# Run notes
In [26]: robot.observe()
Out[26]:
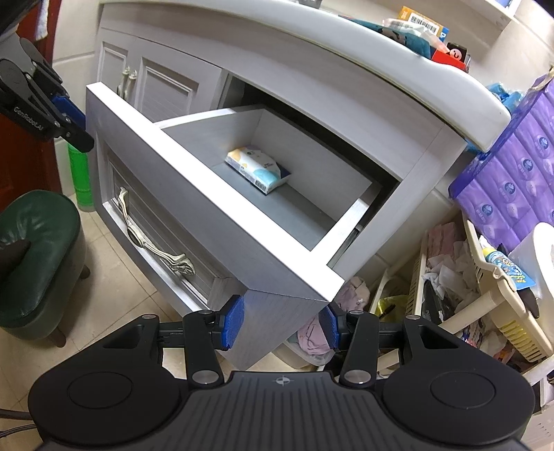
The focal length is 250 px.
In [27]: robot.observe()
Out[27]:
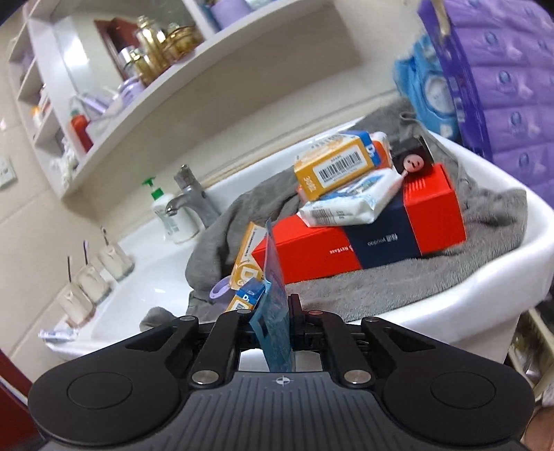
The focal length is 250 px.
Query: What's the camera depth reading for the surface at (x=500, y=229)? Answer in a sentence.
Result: I'd estimate 4.9 inches.
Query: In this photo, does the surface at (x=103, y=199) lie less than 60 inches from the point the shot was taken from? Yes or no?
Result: Yes
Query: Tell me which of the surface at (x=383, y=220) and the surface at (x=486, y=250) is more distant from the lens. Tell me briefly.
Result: The surface at (x=383, y=220), by depth.
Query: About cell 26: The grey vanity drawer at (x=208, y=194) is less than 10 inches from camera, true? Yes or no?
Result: Yes
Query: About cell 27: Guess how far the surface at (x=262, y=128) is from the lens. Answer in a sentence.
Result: That's 20.9 inches.
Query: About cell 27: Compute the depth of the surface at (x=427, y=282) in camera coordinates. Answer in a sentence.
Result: That's 5.7 inches.
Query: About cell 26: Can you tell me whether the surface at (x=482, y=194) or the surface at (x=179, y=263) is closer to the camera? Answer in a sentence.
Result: The surface at (x=179, y=263) sits closer.
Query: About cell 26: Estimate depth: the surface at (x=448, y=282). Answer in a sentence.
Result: The camera is 17.7 inches from the surface at (x=448, y=282).
